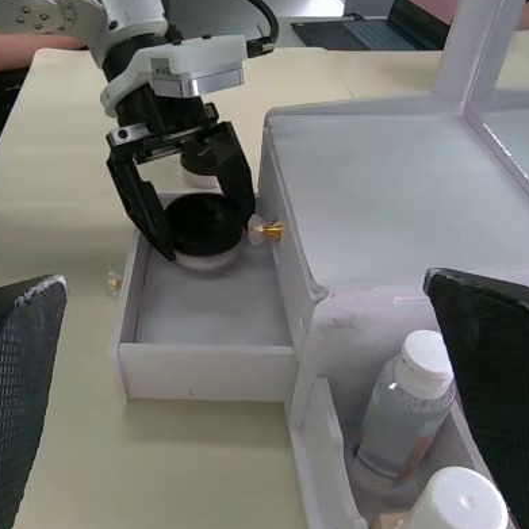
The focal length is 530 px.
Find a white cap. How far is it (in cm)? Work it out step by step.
Location: (424, 371)
Edges: (424, 330), (424, 398)
Size in the image = 398 − 330 = 68 px
Real size ≈ 2.8 cm
Distance = focal length × real size / size in the image = 530 × 2.8 / 68 = 21.8 cm
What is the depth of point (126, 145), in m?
0.320
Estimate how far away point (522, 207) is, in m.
0.278
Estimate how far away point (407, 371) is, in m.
0.223
